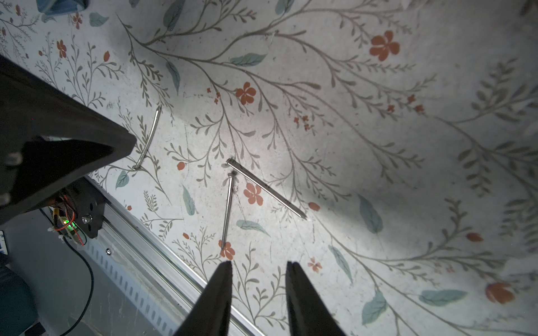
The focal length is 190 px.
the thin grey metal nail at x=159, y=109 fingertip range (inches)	6
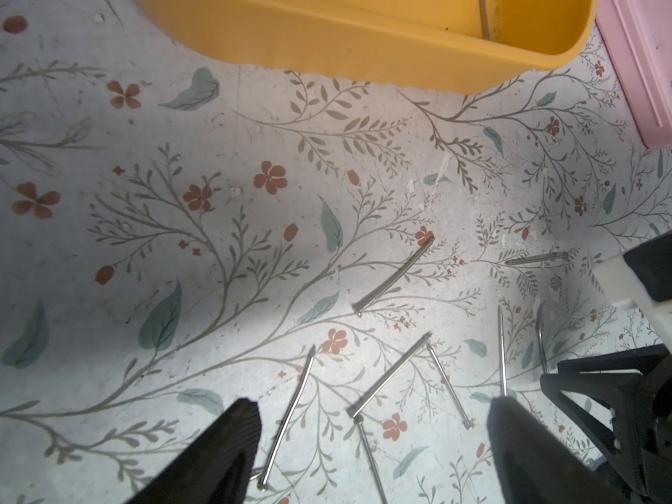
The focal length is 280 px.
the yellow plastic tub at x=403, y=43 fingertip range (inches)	5
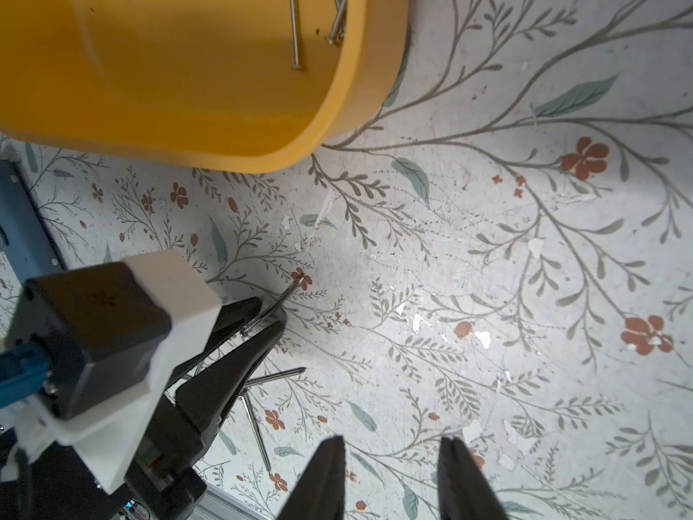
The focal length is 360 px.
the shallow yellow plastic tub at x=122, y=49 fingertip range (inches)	11
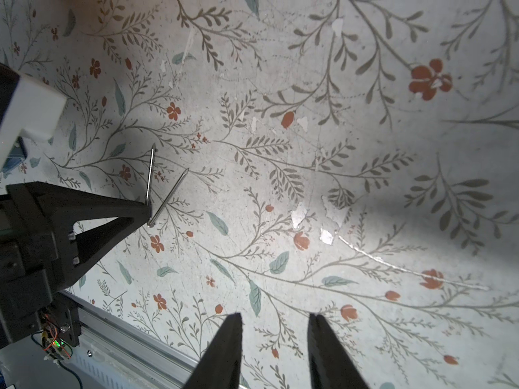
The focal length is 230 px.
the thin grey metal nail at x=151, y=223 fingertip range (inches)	7
